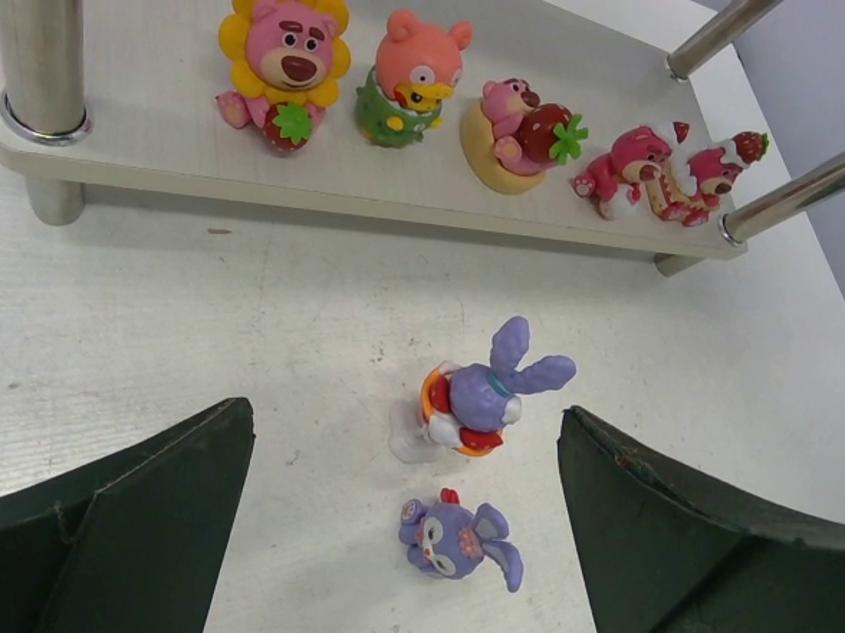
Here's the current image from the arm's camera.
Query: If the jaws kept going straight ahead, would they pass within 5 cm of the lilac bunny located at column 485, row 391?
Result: Nope.
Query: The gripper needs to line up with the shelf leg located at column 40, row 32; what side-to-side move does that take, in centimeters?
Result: The side offset from the fingertips to the shelf leg located at column 40, row 32 works out to 11.6 cm left.
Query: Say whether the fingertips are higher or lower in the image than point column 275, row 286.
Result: The fingertips are lower in the image.
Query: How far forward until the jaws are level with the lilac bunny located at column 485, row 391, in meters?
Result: The forward offset of the lilac bunny located at column 485, row 391 from the gripper's fingertips along the approach axis is 0.074 m.
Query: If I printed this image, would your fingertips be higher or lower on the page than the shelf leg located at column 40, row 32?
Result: The fingertips are lower in the image.
